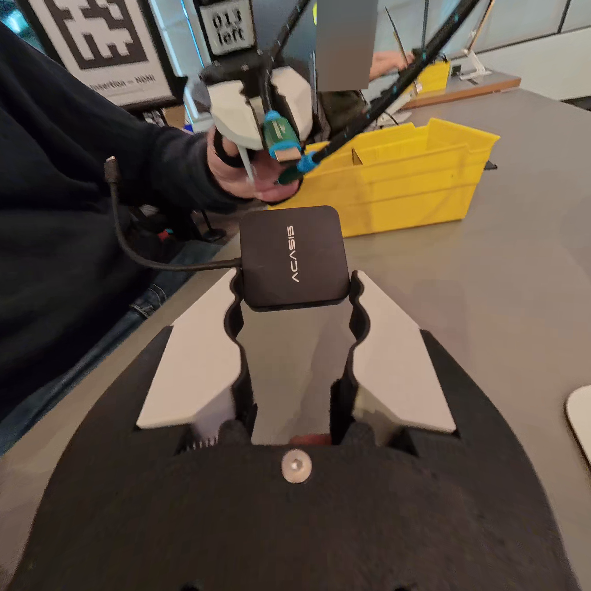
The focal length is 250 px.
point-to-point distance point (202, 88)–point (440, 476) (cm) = 27.3
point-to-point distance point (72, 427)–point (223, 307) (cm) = 23.8
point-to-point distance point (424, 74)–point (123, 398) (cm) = 204.9
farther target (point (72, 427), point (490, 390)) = point (72, 427)
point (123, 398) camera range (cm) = 6.6
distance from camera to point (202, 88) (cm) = 20.0
